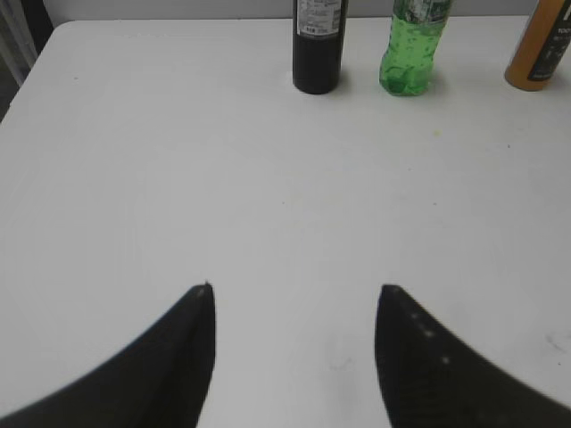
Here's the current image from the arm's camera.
The lateral correction needed for the green bottle at (419, 20) is to the right.
The wine bottle at (318, 18) sits 408 millimeters from the gripper's fingertips.
The gripper's vertical error to the green bottle at (419, 20), expressed in its own frame, is 81 millimeters up.
For the fingertips to be even with the green bottle at (419, 20), the arm must advance 399 millimeters.
